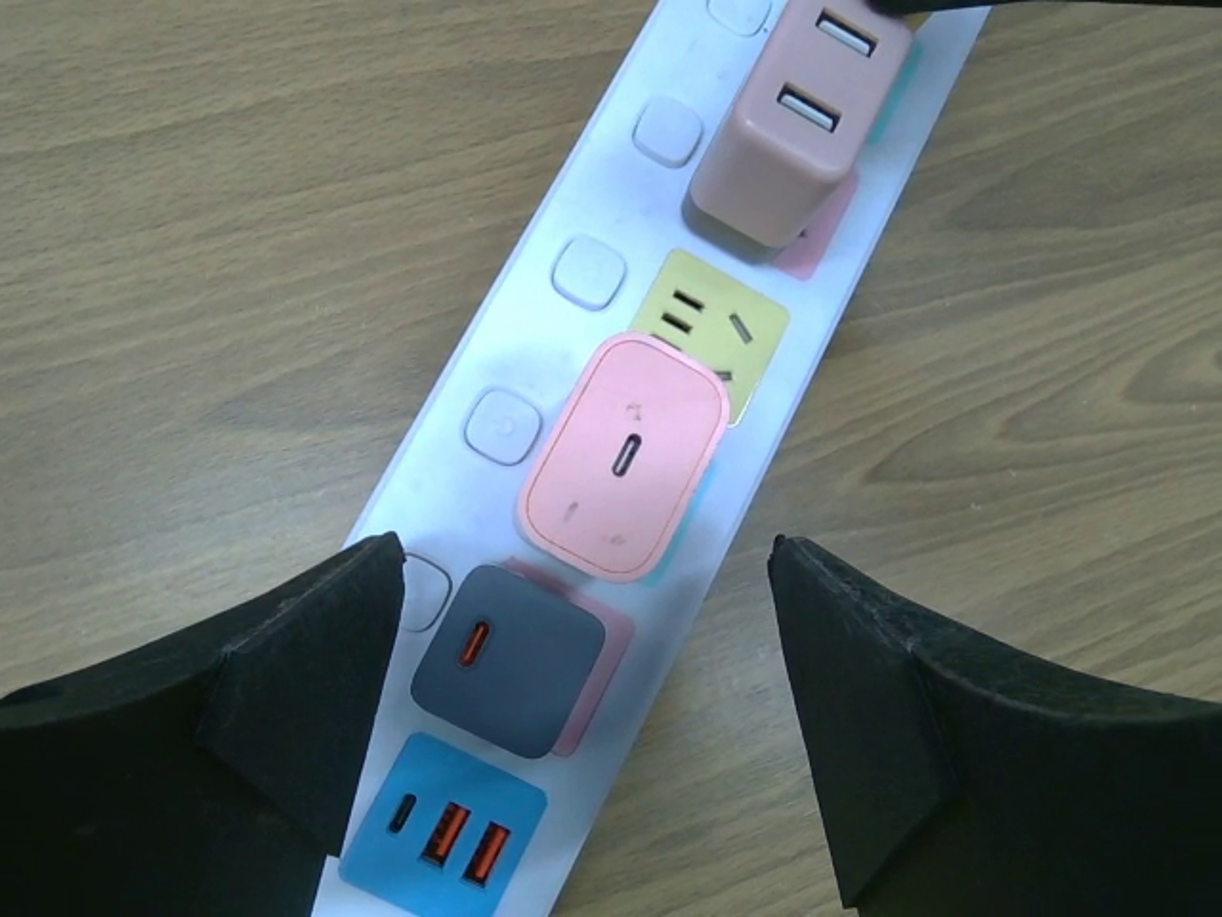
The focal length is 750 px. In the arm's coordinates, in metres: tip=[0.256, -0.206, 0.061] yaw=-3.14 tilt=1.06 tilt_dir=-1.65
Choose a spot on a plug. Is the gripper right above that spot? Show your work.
Plug: at (787, 144)
Spot straight below the gripper: (587, 550)
Offset right in the picture: about 0.035 m
Offset up in the picture: about 0.074 m
Picture right, in the arm's axes = (cos(yaw), sin(yaw)) = (cos(-3.14), sin(-3.14)) = (-1.000, -0.002)
Picture up, in the arm's axes = (-sin(yaw), cos(yaw)) = (0.002, -1.000)
Move = offset right * picture right + offset up * picture up = 0.035 * (-1.000, -0.002) + 0.074 * (0.002, -1.000) = (-0.035, -0.074) m
New position = tip + move = (0.256, -0.206) + (-0.035, -0.074) = (0.221, -0.280) m
Length of the move = sqrt((-0.035)^2 + (-0.074)^2) = 0.082 m
Lined up (within 0.02 m)? 0.082 >= 0.02, so no
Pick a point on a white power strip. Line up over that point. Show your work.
White power strip: at (451, 482)
Spot straight below the gripper: (587, 550)
Offset right in the picture: about -0.028 m
Offset up in the picture: about 0.016 m
Picture right, in the arm's axes = (cos(yaw), sin(yaw)) = (cos(-3.14), sin(-3.14)) = (-1.000, -0.002)
Picture up, in the arm's axes = (-sin(yaw), cos(yaw)) = (0.002, -1.000)
Move = offset right * picture right + offset up * picture up = -0.028 * (-1.000, -0.002) + 0.016 * (0.002, -1.000) = (0.028, -0.016) m
New position = tip + move = (0.256, -0.206) + (0.028, -0.016) = (0.284, -0.222) m
Length of the move = sqrt(0.028^2 + (-0.016)^2) = 0.032 m
Lined up before the move (within 0.02 m)? 0.032 >= 0.02, so no
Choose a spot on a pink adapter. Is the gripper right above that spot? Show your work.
Pink adapter: at (638, 430)
Spot straight below the gripper: (587, 550)
Offset right in the picture: about 0.007 m
Offset up in the picture: about 0.019 m
Picture right, in the arm's axes = (cos(yaw), sin(yaw)) = (cos(-3.14), sin(-3.14)) = (-1.000, -0.002)
Picture up, in the arm's axes = (-sin(yaw), cos(yaw)) = (0.002, -1.000)
Move = offset right * picture right + offset up * picture up = 0.007 * (-1.000, -0.002) + 0.019 * (0.002, -1.000) = (-0.007, -0.019) m
New position = tip + move = (0.256, -0.206) + (-0.007, -0.019) = (0.249, -0.225) m
Length of the move = sqrt((-0.007)^2 + (-0.019)^2) = 0.02025 m
Lined up (within 0.02 m)? 0.02025 >= 0.02, so no
